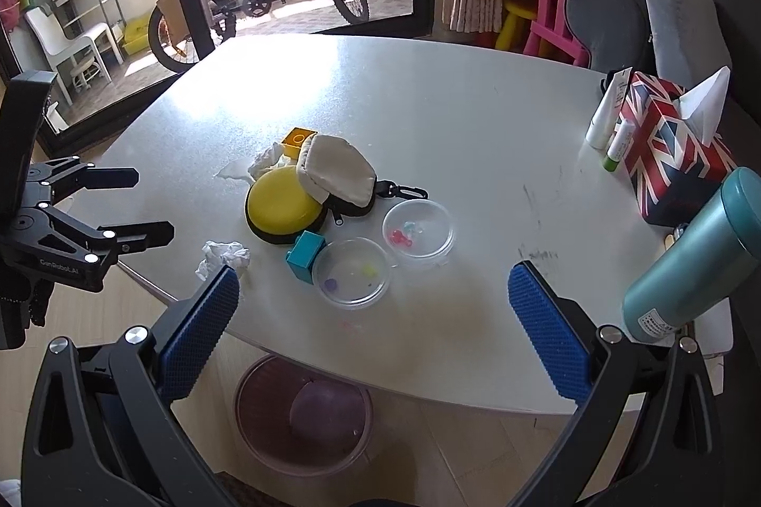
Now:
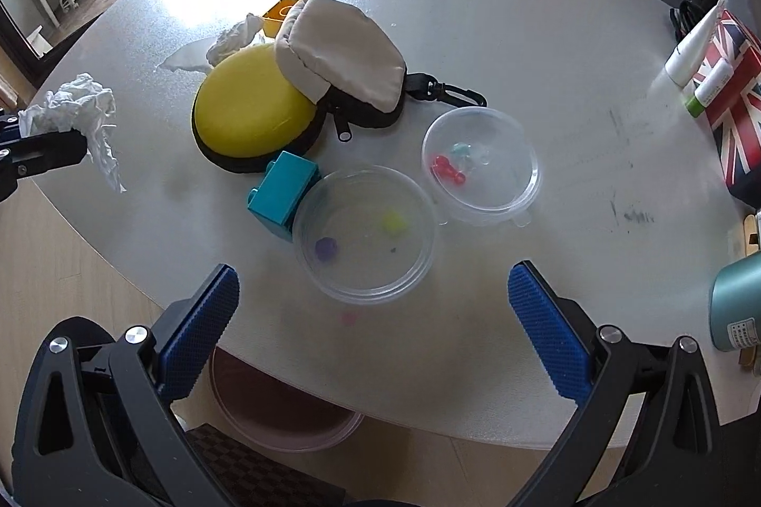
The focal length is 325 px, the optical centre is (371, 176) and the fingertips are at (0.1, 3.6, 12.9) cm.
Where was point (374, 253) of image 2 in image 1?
[358, 286]
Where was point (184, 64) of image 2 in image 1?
[232, 174]
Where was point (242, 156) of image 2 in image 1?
[280, 234]
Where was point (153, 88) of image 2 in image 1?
[204, 187]
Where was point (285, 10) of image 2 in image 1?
[297, 140]
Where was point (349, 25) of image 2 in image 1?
[340, 154]
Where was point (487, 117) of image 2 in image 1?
[425, 205]
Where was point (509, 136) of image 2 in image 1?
[437, 215]
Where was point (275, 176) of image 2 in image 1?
[301, 244]
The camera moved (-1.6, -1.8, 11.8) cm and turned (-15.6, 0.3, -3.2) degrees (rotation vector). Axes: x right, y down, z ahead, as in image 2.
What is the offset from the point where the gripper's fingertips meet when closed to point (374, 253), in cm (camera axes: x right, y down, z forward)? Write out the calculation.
Same point in image 1: (358, 286)
Lens distortion: too large to triangulate
Estimated depth: about 15.2 cm
Right of the camera = (x - centre x) * depth / focal length = (374 - 371) * 15.2 / 325 = 0.1 cm
Down from the camera = (y - centre y) * depth / focal length = (253 - 176) * 15.2 / 325 = 3.6 cm
Offset = (right, down, depth) - fingertips = (0.1, 3.6, 15.2) - (0.1, 3.6, 12.9) = (0.0, 0.0, 2.3) cm
Between the fingers? no
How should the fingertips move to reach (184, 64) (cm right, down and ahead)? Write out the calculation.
Same point in image 1: (232, 174)
Lens distortion: too large to triangulate
Estimated depth: about 18.5 cm
Right of the camera: about -12.7 cm
Down from the camera: about -7.6 cm
Offset = (right, down, depth) - fingertips = (-12.7, -7.6, 18.5) - (0.1, 3.6, 12.9) = (-12.8, -11.2, 5.6) cm
Between the fingers? no
